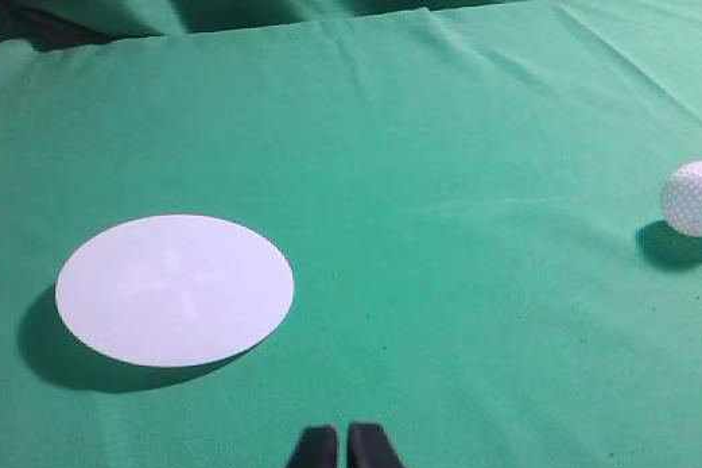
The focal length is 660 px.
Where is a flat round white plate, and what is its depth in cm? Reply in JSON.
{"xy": [175, 290], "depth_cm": 34.3}
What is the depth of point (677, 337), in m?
0.31
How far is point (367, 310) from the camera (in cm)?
33.5
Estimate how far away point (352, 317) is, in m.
0.33
